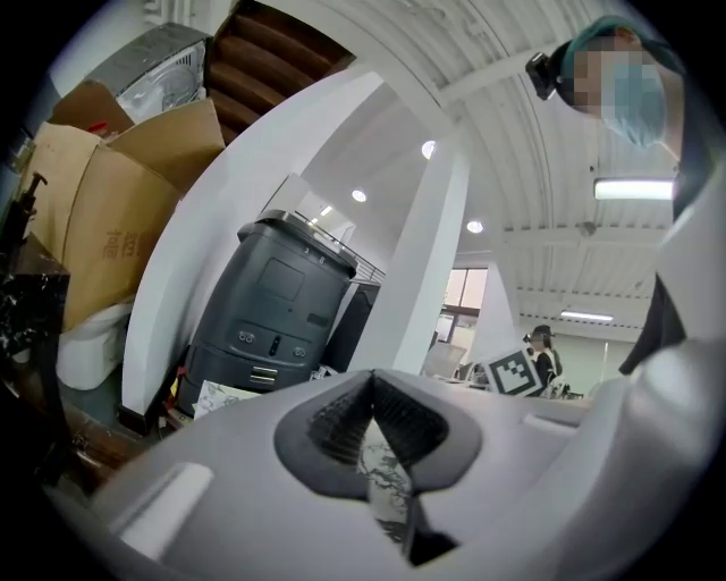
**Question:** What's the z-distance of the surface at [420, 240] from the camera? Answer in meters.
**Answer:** approx. 0.767 m

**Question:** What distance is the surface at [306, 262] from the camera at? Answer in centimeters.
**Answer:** approx. 67.0 cm

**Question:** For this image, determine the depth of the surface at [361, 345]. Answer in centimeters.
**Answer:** approx. 75.5 cm

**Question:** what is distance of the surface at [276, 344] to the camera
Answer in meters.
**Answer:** approx. 0.605 m

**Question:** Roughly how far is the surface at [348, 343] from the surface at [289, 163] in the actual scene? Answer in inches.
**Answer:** approx. 59.1 in

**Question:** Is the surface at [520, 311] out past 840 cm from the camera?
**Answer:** nope

